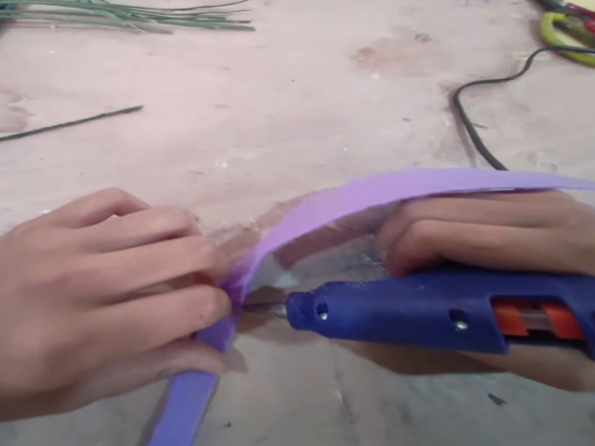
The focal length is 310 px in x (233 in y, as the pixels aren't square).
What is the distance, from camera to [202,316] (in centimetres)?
10.7

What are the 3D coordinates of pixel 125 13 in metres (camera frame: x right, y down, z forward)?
(-0.133, -0.223, 0.193)

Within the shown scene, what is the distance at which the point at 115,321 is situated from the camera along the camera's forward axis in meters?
0.089

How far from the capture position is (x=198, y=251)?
0.368 ft

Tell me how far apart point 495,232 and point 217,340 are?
0.128 meters

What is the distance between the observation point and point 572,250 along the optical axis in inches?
5.29

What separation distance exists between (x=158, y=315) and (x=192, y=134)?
0.493 feet

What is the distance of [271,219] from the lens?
18.7 centimetres

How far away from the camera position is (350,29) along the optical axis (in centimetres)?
26.5

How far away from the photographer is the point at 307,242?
0.620ft

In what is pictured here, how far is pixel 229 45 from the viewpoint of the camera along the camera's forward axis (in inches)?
8.82

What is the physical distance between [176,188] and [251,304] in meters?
0.093

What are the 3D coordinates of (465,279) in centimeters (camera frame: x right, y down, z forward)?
(5.7, 2.5, 14.0)

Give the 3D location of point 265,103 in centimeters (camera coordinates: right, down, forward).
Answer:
(-2.2, -11.4, 21.5)

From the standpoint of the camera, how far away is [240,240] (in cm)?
17.8

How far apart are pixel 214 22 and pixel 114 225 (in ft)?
0.832

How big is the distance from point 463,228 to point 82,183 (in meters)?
0.189
